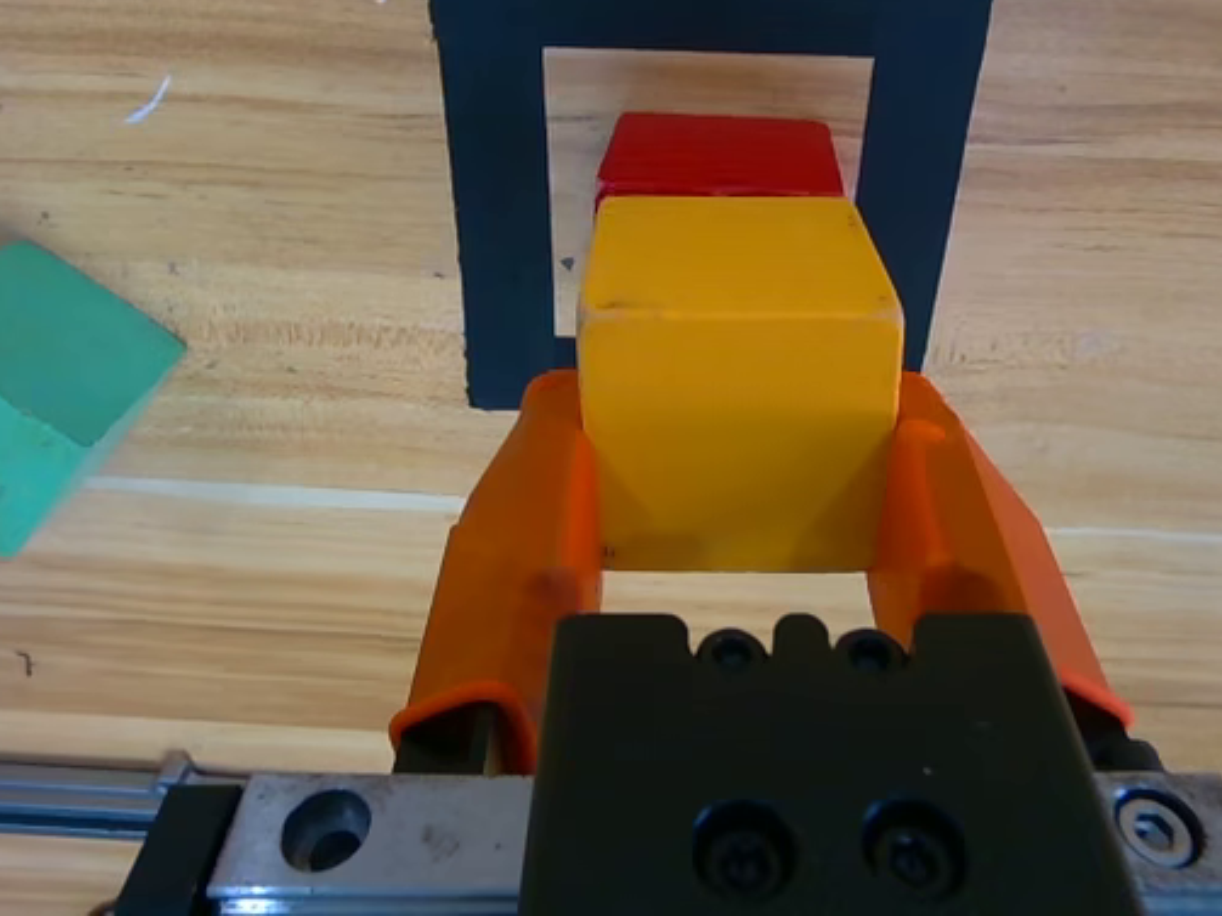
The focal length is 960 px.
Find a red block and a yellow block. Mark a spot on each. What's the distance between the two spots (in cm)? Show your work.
Red block: at (662, 151), depth ≈ 16.5 cm
Yellow block: at (737, 319), depth ≈ 11.7 cm
Offset across the image ≈ 3.2 cm
Depth offset = 16.5 - 11.7 = 4.8 cm
Total distance = √(offset across the image² + depth offset²) = √(3.2² + 4.8²) = 5.8 cm
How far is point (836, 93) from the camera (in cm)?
18.1
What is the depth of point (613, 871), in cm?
6.2
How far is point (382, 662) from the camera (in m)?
0.266
